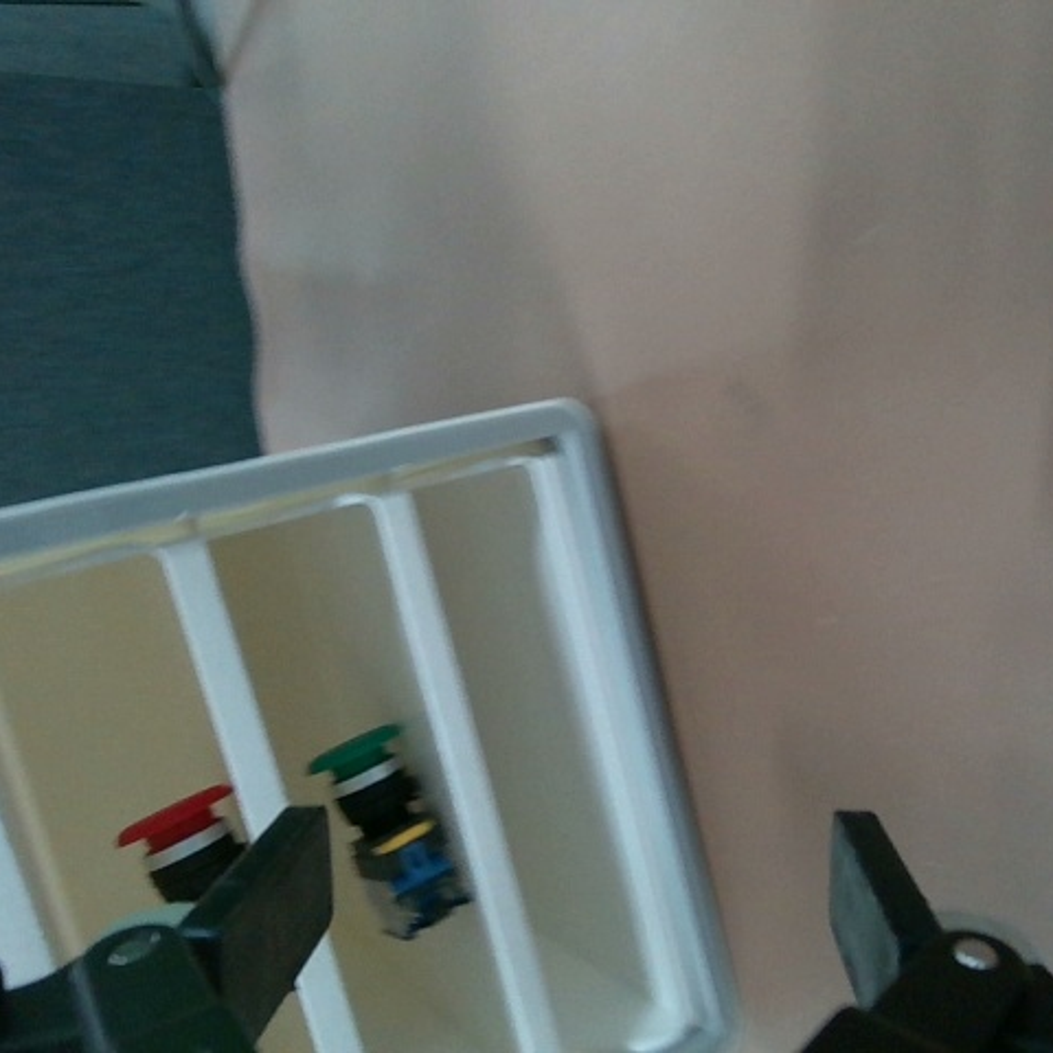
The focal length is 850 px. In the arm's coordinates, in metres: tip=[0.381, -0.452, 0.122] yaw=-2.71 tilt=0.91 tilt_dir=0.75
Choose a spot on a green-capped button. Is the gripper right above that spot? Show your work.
Green-capped button: pixel (382, 808)
Spot straight below the gripper: (949, 649)
Offset right in the picture: about -0.172 m
Offset up in the picture: about -0.098 m
Picture right, in the arm's axes = (cos(yaw), sin(yaw)) = (cos(-2.71), sin(-2.71)) = (-0.908, -0.418)
Picture up, in the arm's axes = (-sin(yaw), cos(yaw)) = (0.418, -0.908)
Move = offset right * picture right + offset up * picture up = -0.172 * (-0.908, -0.418) + (-0.098) * (0.418, -0.908) = (0.115, 0.161) m
Target = tip + move = (0.381, -0.452) + (0.115, 0.161) = (0.496, -0.291) m
Distance to move = sqrt(0.115^2 + 0.161^2) = 0.198 m
Lined up (within 0.02 m)? 0.198 >= 0.02, so no
